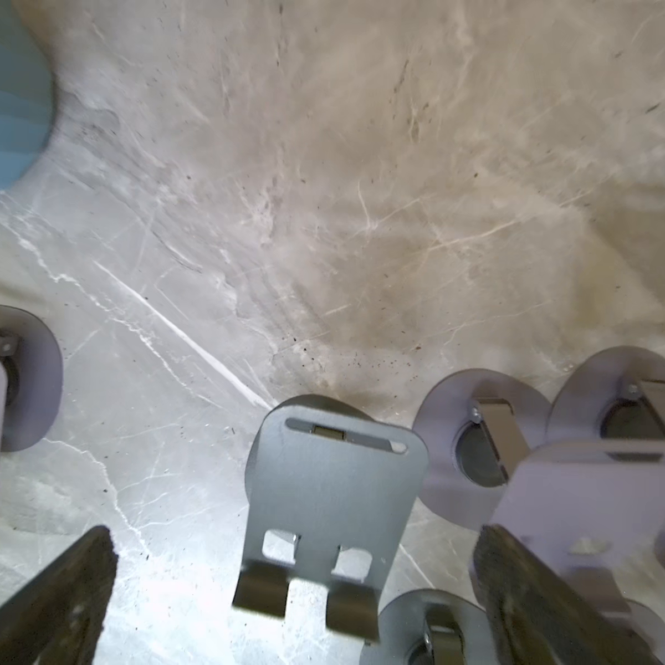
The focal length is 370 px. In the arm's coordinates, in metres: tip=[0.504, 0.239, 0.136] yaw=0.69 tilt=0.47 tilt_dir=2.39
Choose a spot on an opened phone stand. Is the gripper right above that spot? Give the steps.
Opened phone stand: pixel (332, 495)
Going straight down, the gripper lands at: (298, 485)
Gap right in the picture ≈ 0.013 m
Gap up in the picture ≈ -0.004 m
Picture right, in the arm's axes = (cos(yaw), sin(yaw)) = (cos(0.69), sin(0.69)) = (0.771, 0.637)
Picture up, in the arm's axes = (-sin(yaw), cos(yaw)) = (-0.637, 0.771)
Move = gap right × picture right + gap up × picture up = 0.013 × (0.771, 0.637) + (-0.004) × (-0.637, 0.771) = (0.013, 0.005) m
Target = tip + move = (0.504, 0.239) + (0.013, 0.005) = (0.517, 0.244) m
Length of the move = √(0.013² + 0.005²) = 0.014 m
Lined up (within 0.02 m)? 0.014 < 0.02, so yes
